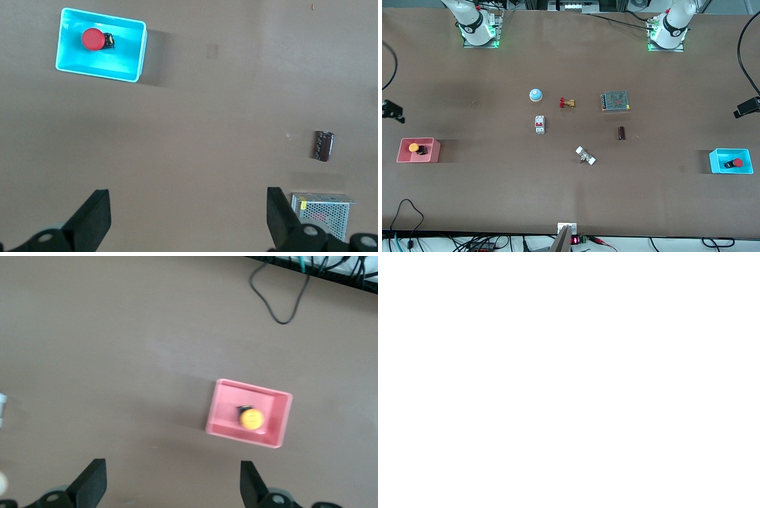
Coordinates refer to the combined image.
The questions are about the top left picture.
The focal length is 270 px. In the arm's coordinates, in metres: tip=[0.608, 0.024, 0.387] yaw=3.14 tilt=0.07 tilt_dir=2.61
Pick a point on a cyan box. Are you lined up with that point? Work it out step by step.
Cyan box: at (99, 67)
Going straight down, the gripper lands at: (190, 99)
Error right in the picture ≈ -0.184 m
Error up in the picture ≈ 0.074 m
Picture right, in the arm's axes = (cos(yaw), sin(yaw)) = (cos(3.14), sin(3.14)) = (-1.000, 0.002)
Picture up, in the arm's axes = (-sin(yaw), cos(yaw)) = (-0.002, -1.000)
Move = error right × picture right + error up × picture up = -0.184 × (-1.000, 0.002) + 0.074 × (-0.002, -1.000) = (0.184, -0.074) m
Target = tip + move = (0.608, 0.024) + (0.184, -0.074) = (0.792, -0.050) m
Distance to move = √(0.184² + (-0.074)²) = 0.198 m
Lined up (within 0.02 m)? 0.198 ≥ 0.02, so no
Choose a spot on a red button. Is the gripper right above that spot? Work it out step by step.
Red button: at (91, 39)
Going straight down, the gripper lands at: (190, 99)
Error right in the picture ≈ -0.166 m
Error up in the picture ≈ 0.123 m
Picture right, in the arm's axes = (cos(yaw), sin(yaw)) = (cos(3.14), sin(3.14)) = (-1.000, 0.002)
Picture up, in the arm's axes = (-sin(yaw), cos(yaw)) = (-0.002, -1.000)
Move = error right × picture right + error up × picture up = -0.166 × (-1.000, 0.002) + 0.123 × (-0.002, -1.000) = (0.166, -0.123) m
Target = tip + move = (0.608, 0.024) + (0.166, -0.123) = (0.774, -0.099) m
Distance to move = √(0.166² + (-0.123)²) = 0.207 m
Lined up (within 0.02 m)? 0.207 ≥ 0.02, so no
